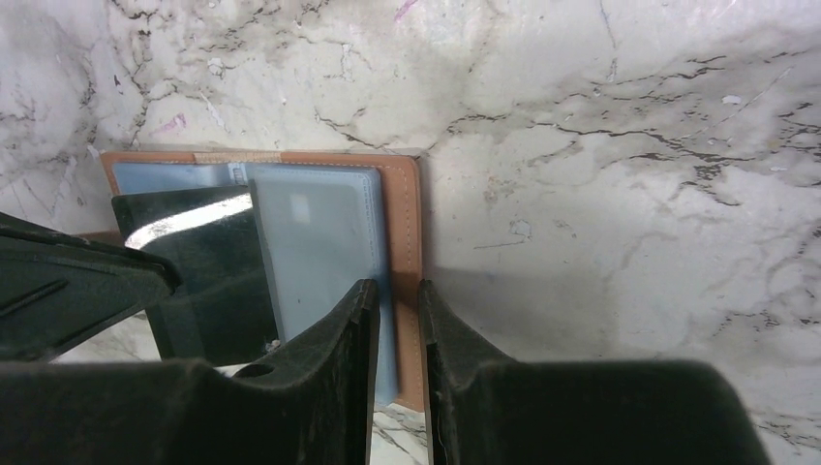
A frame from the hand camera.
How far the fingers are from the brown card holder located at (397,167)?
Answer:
42 mm.
